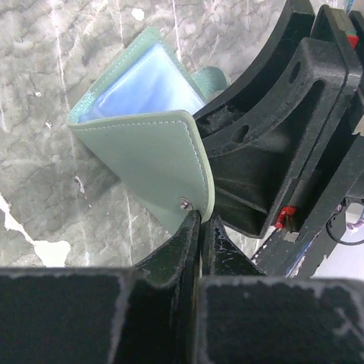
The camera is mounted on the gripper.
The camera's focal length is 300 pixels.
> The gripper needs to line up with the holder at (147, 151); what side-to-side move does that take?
That's 0.033 m to the left.
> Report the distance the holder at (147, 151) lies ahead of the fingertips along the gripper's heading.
The holder at (147, 151): 0.015 m.
